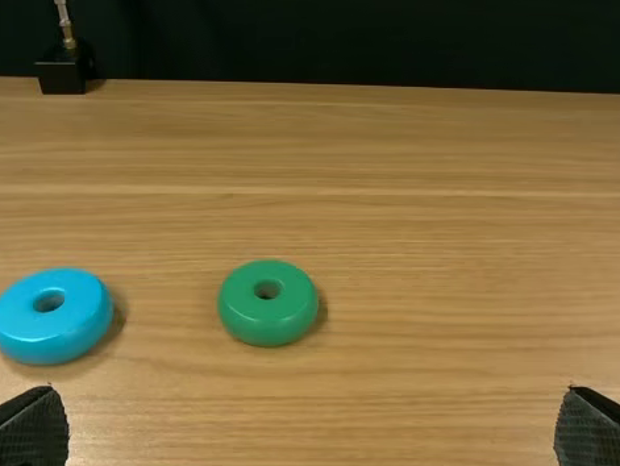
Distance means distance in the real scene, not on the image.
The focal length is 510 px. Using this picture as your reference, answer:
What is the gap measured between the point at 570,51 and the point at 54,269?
2.173 feet

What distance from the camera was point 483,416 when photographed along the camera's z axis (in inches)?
10.23

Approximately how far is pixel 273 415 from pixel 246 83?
432 millimetres

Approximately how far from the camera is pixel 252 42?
0.67 meters

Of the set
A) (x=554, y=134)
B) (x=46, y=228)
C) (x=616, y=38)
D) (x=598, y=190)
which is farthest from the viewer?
(x=616, y=38)

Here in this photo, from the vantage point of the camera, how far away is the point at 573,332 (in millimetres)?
308

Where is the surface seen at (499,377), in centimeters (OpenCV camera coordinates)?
(10.4, 7.9, 27.9)

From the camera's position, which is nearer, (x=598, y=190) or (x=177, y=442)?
(x=177, y=442)

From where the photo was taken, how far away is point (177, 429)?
24.5 cm

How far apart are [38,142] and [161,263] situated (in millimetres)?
217

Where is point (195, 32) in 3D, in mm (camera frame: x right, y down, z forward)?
(-150, -264, 666)

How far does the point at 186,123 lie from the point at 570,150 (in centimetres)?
37.9

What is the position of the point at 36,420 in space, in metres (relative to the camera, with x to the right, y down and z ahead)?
(-0.046, 0.032, 0.086)

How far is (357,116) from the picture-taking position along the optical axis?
53.6cm

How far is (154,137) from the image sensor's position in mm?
480

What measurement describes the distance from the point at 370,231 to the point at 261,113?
0.22m

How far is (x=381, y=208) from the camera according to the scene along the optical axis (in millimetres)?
402

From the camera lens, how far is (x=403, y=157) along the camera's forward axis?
47.2 cm

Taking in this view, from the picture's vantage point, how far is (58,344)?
0.860 ft

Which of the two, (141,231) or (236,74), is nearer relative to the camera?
(141,231)

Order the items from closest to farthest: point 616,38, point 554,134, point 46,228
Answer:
point 46,228 < point 554,134 < point 616,38

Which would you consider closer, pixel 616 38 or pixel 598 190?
pixel 598 190

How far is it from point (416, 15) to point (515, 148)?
25.2 cm
